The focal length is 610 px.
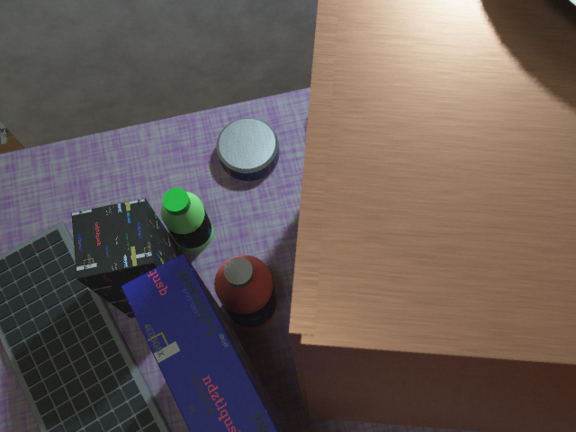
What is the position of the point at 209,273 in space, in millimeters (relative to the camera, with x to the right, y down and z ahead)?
(-103, 75, 799)

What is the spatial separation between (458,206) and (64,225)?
688 millimetres

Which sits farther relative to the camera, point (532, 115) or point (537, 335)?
point (532, 115)

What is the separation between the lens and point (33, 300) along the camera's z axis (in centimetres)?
77.7

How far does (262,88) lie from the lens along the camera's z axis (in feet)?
4.28

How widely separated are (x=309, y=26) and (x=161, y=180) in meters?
0.48

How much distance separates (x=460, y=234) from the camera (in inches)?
9.04

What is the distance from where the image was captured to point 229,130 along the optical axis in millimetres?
834

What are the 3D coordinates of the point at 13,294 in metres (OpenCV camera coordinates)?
(-0.348, 0.100, 0.781)

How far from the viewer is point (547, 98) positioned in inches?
9.82

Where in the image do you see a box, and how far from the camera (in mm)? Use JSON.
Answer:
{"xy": [119, 247], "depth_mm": 614}

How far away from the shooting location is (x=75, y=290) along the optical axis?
2.559ft

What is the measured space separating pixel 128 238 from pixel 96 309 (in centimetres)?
19.6

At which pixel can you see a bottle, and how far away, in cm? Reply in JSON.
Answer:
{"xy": [186, 220], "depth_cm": 72.5}

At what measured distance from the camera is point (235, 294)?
2.144 feet

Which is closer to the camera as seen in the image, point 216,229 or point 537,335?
point 537,335

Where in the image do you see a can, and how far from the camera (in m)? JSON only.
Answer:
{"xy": [247, 148], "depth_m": 0.823}

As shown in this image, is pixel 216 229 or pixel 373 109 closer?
pixel 373 109

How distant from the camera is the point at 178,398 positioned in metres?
0.45

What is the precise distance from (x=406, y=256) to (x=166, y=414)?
0.59m
